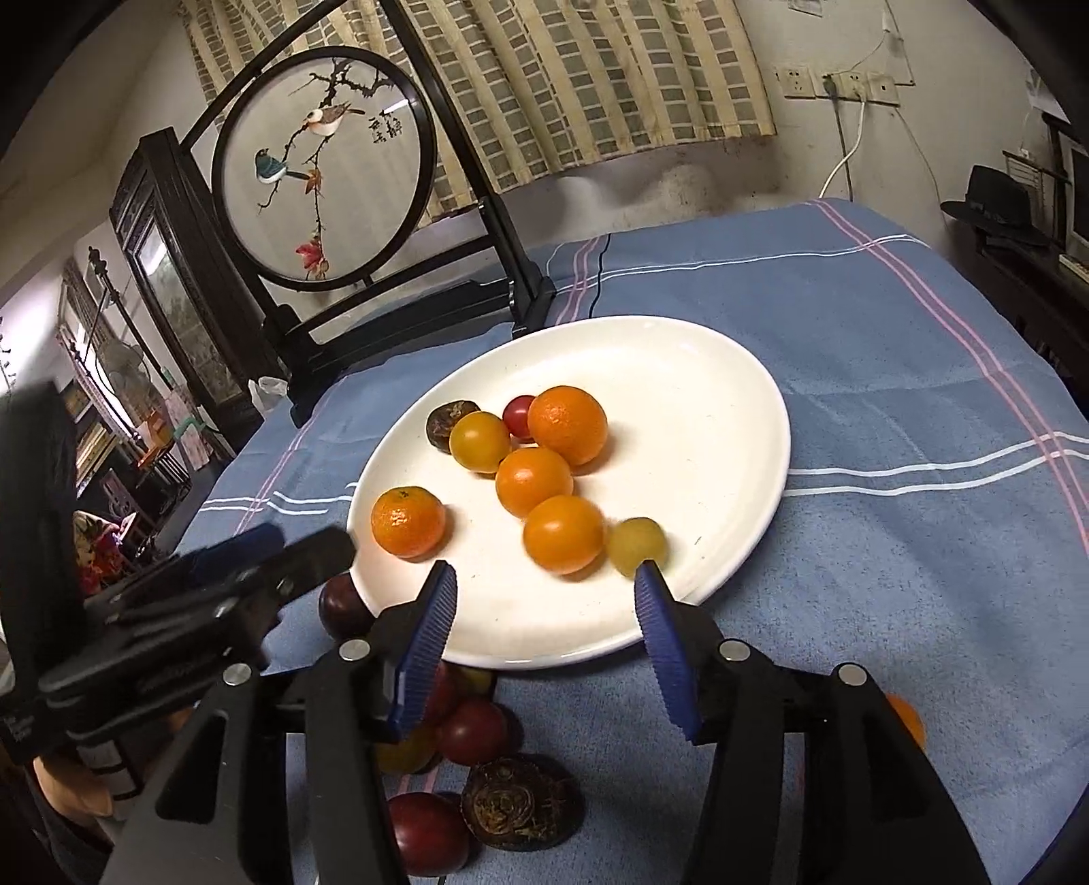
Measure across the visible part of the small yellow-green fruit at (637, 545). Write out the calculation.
Physical size ≈ 2.6 cm
Opposite edges: (607, 557), (665, 535)
Size in pixels = √((665 - 607)² + (557 - 535)²) = 62 px
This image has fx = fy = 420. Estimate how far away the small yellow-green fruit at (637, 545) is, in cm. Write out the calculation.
Depth = focal length · physical size / size in pixels = 420 · 2.6 / 62 = 17.6 cm
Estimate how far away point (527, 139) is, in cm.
74.1
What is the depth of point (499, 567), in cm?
20.9
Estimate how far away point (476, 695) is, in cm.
15.3
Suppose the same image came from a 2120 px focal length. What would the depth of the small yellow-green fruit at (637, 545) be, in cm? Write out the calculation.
Depth = focal length · physical size / size in pixels = 2120 · 2.6 / 62 = 88.9 cm
